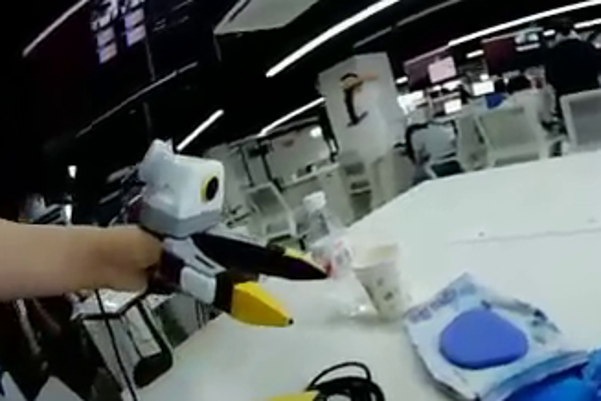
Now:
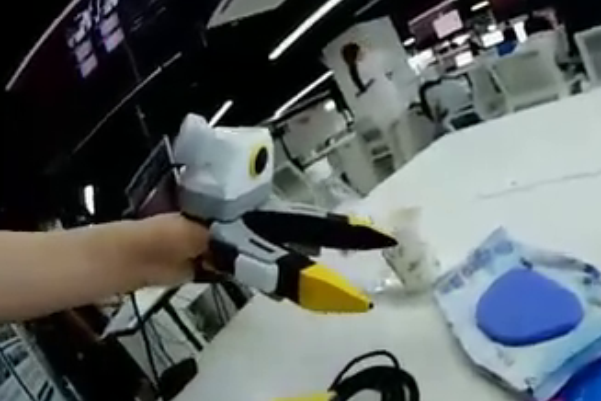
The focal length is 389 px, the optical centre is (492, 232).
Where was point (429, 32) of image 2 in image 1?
[423, 74]
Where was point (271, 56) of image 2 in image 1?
[268, 73]
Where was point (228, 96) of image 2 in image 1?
[221, 105]
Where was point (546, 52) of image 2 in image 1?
[531, 110]
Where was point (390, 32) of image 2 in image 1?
[386, 68]
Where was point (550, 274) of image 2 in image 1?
[505, 315]
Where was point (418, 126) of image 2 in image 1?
[400, 166]
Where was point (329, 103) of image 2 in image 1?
[316, 130]
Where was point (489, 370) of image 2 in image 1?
[446, 384]
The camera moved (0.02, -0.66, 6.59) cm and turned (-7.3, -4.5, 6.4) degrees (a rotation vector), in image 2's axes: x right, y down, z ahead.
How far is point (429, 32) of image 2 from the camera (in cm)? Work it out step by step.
In image 1: (423, 74)
Lens distortion: too large to triangulate
Depth by eye ≈ 340.8 cm
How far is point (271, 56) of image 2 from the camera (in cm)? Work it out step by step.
In image 1: (268, 73)
Lens distortion: too large to triangulate
Depth by eye ≈ 461.2 cm
